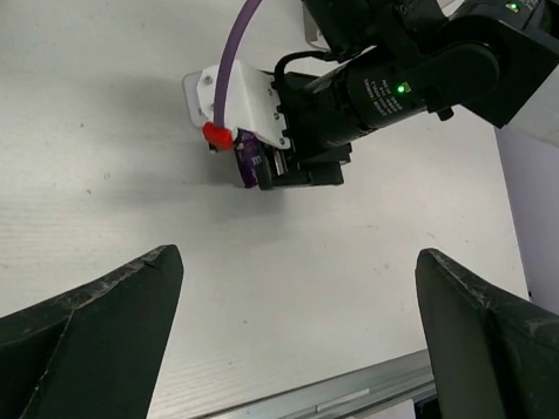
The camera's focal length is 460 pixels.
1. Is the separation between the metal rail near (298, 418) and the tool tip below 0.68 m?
yes
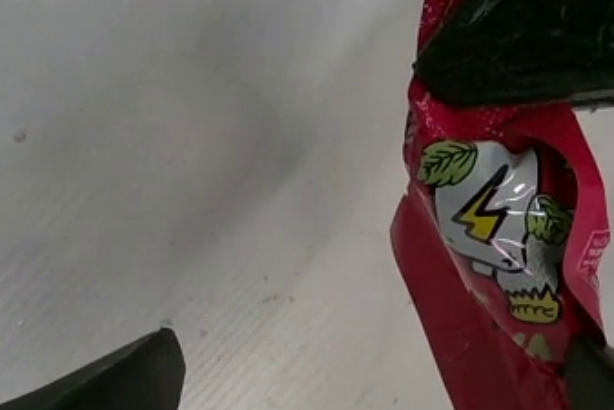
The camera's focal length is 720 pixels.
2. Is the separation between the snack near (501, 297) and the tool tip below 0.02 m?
no
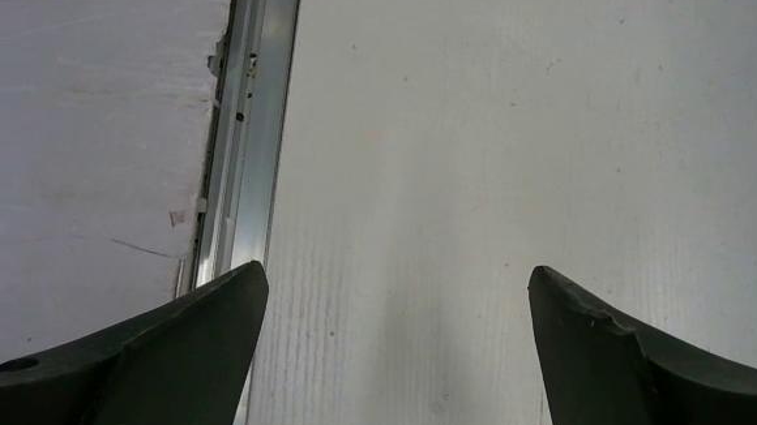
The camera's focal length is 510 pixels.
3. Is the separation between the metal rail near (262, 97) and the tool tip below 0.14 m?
no
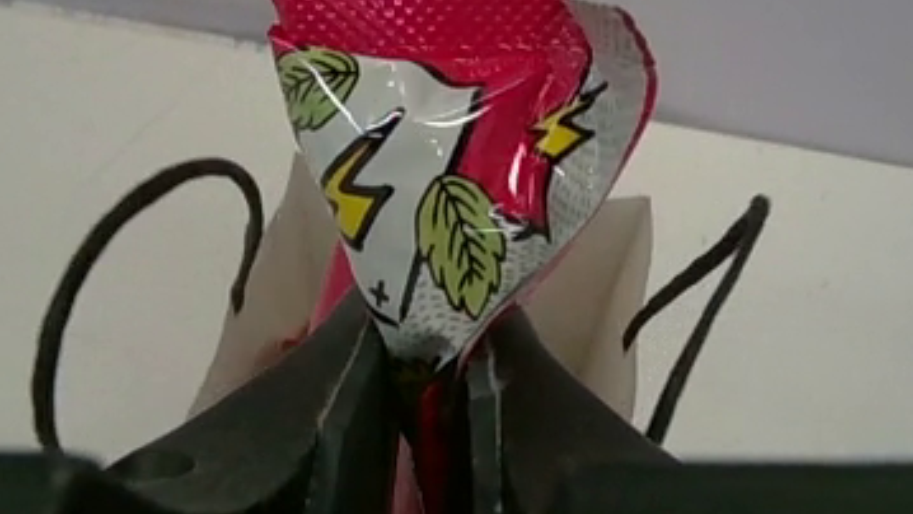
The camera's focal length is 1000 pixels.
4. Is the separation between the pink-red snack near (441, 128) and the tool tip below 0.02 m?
no
